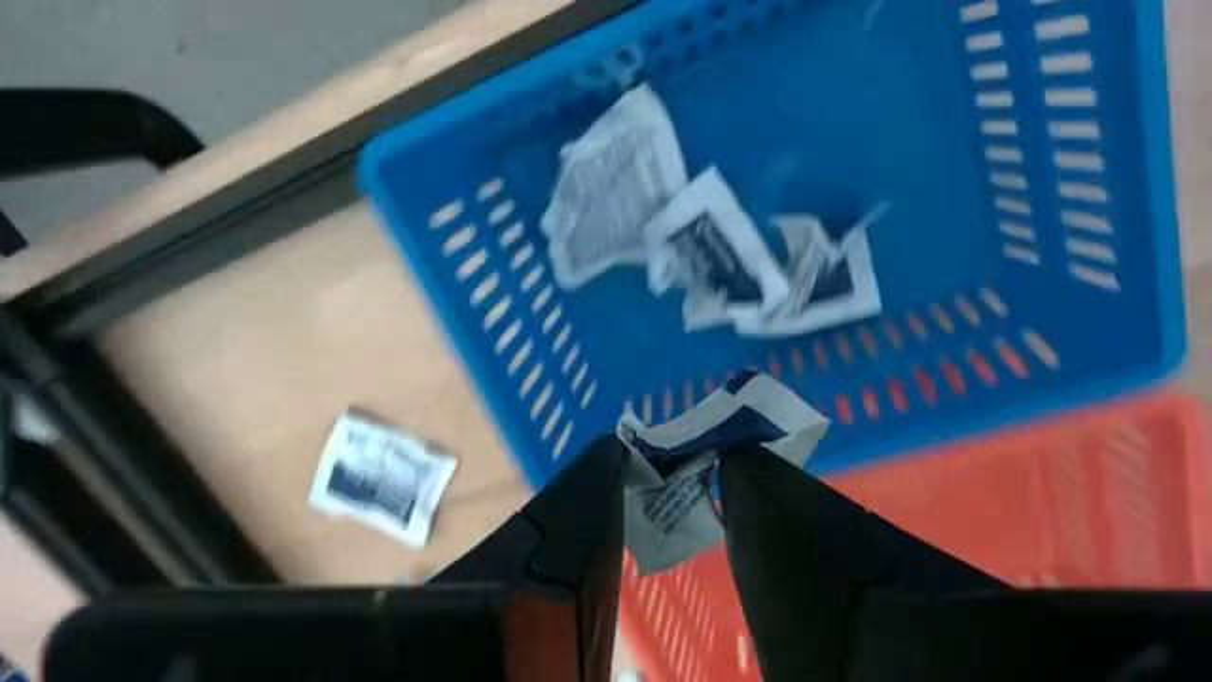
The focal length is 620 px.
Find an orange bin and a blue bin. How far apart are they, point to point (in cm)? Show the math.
Orange bin: at (1061, 512), depth ≈ 20.0 cm
Blue bin: at (815, 171), depth ≈ 16.9 cm
Offset in the image plane ≈ 13.8 cm
Depth offset = 20.0 − 16.9 = 3.1 cm
Distance = √(offset in the image plane² + depth offset²) = √(13.8² + 3.1²) = 14.1 cm
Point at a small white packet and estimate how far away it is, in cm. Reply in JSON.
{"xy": [705, 440], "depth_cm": 10.4}
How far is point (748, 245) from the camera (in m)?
0.17
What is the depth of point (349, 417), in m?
0.23
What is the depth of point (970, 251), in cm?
17.2
